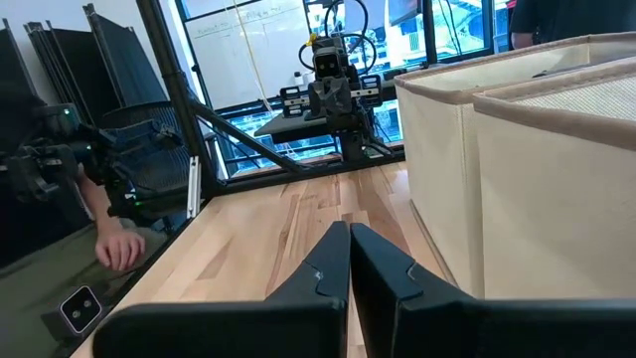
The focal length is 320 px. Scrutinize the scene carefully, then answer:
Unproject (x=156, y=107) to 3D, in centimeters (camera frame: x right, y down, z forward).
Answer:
(-103.6, -44.3, 195.6)

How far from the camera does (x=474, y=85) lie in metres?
0.478

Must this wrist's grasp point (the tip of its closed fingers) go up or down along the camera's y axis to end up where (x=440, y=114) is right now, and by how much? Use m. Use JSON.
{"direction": "up", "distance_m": 0.075}

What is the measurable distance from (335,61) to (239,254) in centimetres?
37.6

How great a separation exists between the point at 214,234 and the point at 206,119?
301 millimetres

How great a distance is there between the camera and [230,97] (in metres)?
3.562

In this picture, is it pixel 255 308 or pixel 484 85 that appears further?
pixel 484 85

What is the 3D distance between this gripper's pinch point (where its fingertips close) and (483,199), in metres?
0.176

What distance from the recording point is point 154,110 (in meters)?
1.945

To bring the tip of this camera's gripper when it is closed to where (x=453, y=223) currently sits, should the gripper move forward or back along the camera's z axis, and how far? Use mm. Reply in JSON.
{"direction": "forward", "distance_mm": 200}

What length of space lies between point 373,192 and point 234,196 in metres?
0.347

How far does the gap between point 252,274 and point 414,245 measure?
223 mm

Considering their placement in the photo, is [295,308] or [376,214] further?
[376,214]

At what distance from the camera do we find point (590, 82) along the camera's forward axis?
215 millimetres

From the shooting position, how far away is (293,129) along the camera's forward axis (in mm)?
1196

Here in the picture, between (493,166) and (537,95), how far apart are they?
2.15 inches

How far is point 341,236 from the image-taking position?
91 millimetres

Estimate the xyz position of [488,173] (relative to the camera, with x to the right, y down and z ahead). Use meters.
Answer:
(0.117, -0.005, 0.230)

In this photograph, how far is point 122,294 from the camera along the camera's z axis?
457 millimetres

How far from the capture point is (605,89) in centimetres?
21.7

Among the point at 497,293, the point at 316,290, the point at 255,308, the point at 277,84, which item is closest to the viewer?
the point at 255,308

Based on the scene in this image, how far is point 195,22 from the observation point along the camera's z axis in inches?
134.87

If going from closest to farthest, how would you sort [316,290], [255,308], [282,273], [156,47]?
[255,308] < [316,290] < [282,273] < [156,47]

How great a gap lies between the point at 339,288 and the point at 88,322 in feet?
1.524

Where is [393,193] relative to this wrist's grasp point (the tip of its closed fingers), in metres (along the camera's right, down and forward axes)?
(0.115, 0.006, 0.487)

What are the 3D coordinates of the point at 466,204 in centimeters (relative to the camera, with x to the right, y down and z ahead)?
(11.5, 2.0, 26.1)

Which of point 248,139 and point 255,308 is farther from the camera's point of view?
point 248,139
